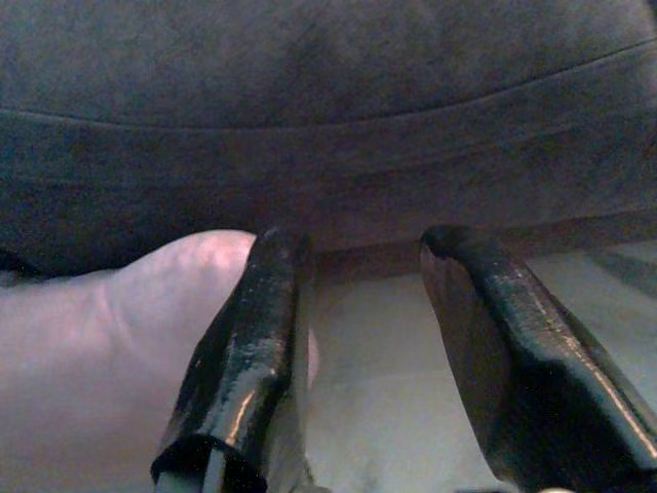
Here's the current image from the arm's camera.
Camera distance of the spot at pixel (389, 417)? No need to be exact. The depth is 21 inches.
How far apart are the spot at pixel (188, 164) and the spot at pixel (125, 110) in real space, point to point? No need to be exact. Just about 2 inches.
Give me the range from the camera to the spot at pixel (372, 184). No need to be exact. It's about 13 inches away.
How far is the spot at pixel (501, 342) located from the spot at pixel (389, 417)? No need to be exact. Roughly 20 inches in a straight line.
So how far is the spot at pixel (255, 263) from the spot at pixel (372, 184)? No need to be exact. It's about 10 inches.
